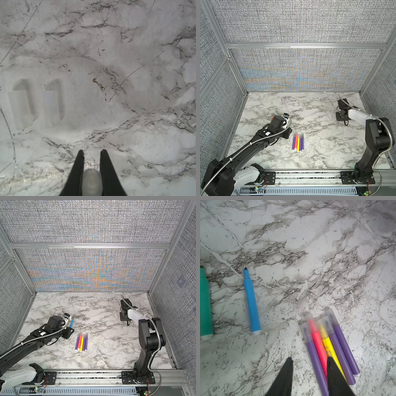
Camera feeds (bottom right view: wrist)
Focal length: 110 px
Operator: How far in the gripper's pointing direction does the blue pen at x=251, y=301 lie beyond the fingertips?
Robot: 4.4 in
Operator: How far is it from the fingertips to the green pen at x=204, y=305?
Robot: 7.6 in
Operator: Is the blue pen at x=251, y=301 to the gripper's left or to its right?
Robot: left
